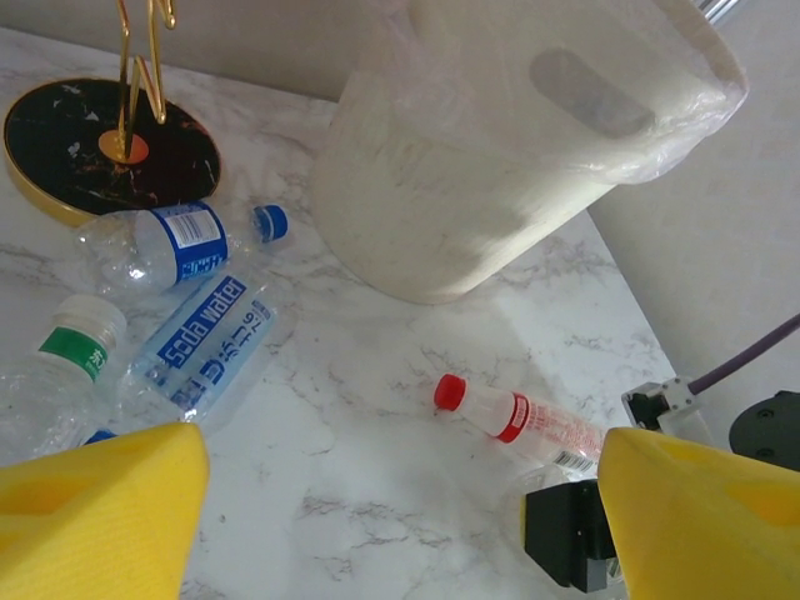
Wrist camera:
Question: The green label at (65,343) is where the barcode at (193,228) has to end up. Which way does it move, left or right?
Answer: left

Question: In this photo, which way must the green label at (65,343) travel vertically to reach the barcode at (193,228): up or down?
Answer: up

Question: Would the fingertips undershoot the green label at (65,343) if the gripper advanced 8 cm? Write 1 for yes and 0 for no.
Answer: 1

